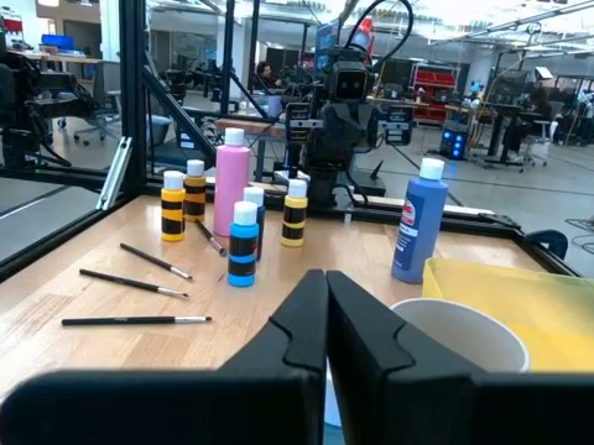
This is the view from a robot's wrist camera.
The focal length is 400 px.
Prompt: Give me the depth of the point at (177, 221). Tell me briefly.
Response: Around 57.6 centimeters.

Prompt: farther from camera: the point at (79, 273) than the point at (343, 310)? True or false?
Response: True

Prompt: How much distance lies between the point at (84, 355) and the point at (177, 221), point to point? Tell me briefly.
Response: Around 25.9 centimeters, point to point.

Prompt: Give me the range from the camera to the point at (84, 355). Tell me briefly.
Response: It's 34.6 centimeters away.

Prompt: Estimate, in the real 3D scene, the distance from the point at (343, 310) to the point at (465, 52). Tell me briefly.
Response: Around 583.7 centimeters, point to point.

